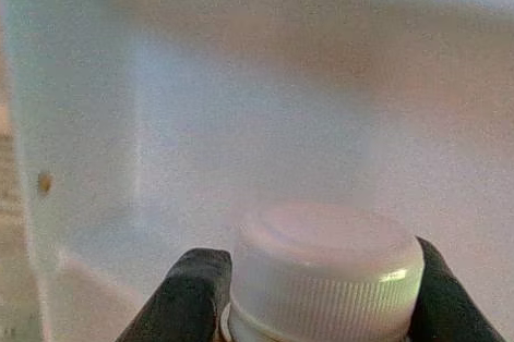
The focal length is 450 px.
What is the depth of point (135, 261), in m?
0.287
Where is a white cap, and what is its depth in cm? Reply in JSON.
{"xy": [326, 279], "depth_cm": 6.0}
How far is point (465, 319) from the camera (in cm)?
6.7
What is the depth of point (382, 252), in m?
0.062
